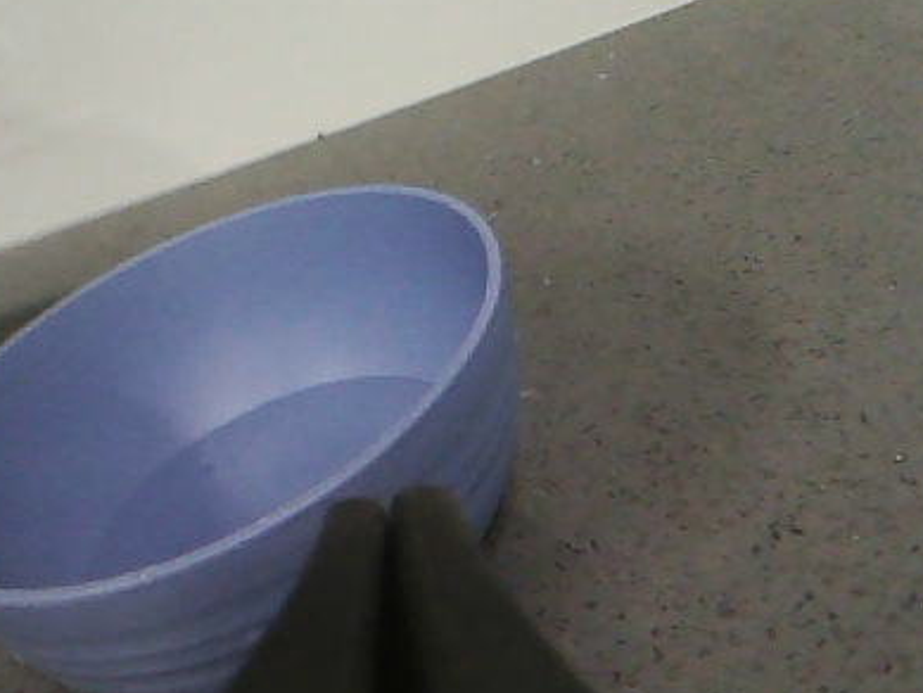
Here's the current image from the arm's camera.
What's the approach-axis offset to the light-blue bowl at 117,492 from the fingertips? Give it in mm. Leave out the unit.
181

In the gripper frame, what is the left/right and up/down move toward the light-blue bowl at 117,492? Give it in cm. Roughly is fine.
left 7 and down 10

